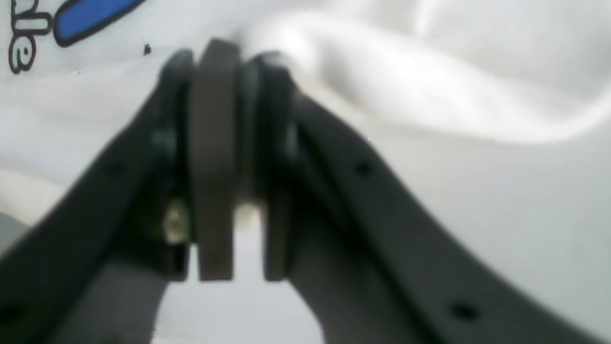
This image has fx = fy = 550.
Given the spot at pixel [102, 16] and the spot at pixel [361, 313], return the one farther from the camera.
Answer:
the spot at pixel [102, 16]
how far the spot at pixel [361, 313] from the spot at pixel [542, 78]
Give it in meters. Round it.
Answer:
0.09 metres
Figure out whether the spot at pixel [96, 282] or the spot at pixel [542, 78] is nearer the camera.
Answer:
the spot at pixel [96, 282]
What's the depth to the spot at pixel [403, 202]? Give it in meters. Round it.
Answer:
0.08 metres
